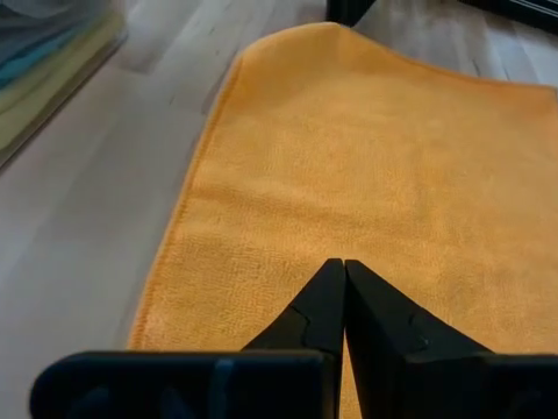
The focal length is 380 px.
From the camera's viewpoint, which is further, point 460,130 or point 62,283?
point 460,130

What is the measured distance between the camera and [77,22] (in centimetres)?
23.3

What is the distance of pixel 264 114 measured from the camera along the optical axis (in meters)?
0.26

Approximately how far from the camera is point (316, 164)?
242mm

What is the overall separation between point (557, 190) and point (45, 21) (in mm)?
361

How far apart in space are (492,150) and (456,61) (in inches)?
5.25

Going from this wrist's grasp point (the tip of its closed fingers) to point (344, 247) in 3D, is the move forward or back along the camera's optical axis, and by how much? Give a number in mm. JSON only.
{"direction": "forward", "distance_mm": 100}

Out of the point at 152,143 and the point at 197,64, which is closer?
the point at 152,143

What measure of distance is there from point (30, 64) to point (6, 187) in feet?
0.22

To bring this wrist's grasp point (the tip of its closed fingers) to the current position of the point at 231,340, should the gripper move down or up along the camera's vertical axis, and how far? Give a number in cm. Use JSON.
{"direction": "down", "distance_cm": 3.8}

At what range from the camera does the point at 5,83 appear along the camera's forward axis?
0.656 feet

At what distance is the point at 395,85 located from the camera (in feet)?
1.05

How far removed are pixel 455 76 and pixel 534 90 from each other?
9.1cm

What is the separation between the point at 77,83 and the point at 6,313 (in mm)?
148

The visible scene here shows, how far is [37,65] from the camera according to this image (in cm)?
21.4

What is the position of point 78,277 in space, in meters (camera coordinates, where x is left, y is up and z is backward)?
(0.087, -0.030, -0.173)

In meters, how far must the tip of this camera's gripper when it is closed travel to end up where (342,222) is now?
0.11

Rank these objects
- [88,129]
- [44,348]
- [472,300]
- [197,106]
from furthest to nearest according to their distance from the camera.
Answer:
1. [197,106]
2. [88,129]
3. [472,300]
4. [44,348]

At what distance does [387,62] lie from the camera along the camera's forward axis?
327mm

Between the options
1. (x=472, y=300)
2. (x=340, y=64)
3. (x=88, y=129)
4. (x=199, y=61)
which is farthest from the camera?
(x=340, y=64)

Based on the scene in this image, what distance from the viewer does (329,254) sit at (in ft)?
0.67

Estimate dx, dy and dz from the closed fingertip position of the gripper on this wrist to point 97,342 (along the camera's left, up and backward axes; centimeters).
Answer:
(9.4, -3.4, -5.0)

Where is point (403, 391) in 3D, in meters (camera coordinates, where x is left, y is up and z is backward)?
(-0.019, -0.028, -0.056)

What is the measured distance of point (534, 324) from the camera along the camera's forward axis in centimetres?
19.9

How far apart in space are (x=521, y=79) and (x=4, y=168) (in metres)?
0.45

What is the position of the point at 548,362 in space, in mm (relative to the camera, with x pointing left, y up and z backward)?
(-25, -14, -33)
